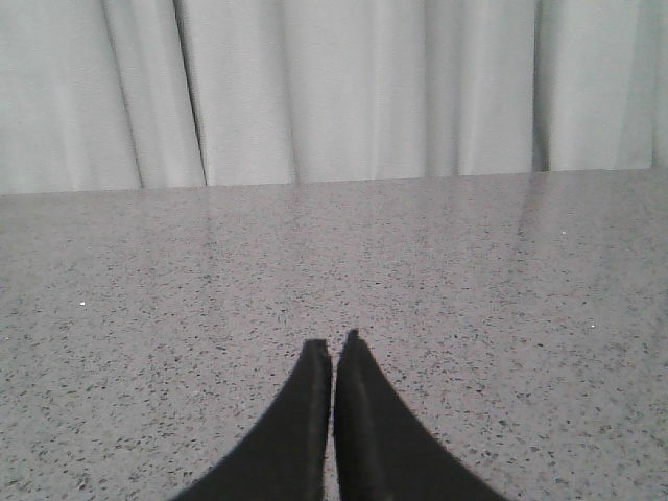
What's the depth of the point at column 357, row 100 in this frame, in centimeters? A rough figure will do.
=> roughly 60 centimeters
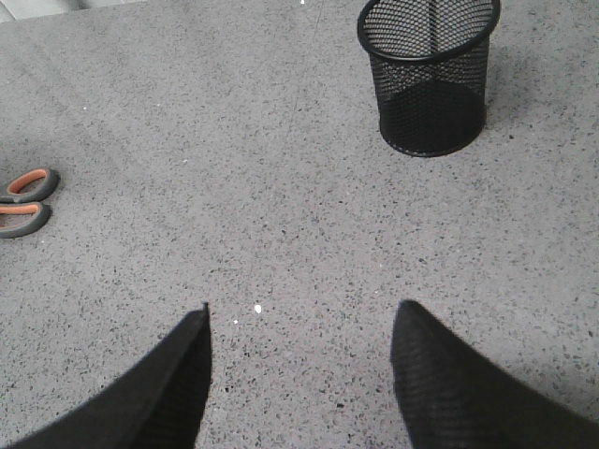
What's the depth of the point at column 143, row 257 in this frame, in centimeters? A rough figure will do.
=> roughly 37 centimeters
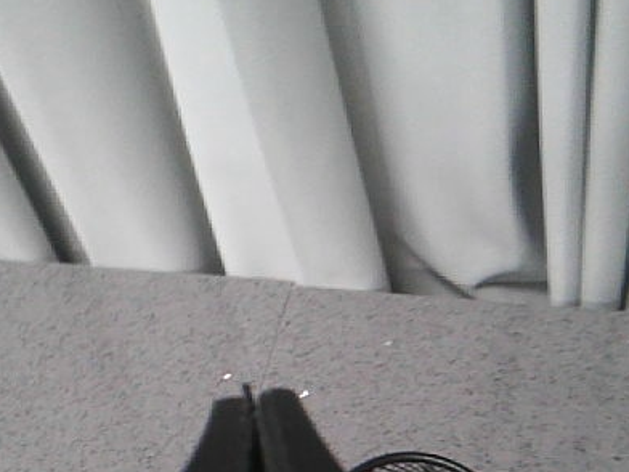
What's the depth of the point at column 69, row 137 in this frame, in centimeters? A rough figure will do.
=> roughly 56 centimeters
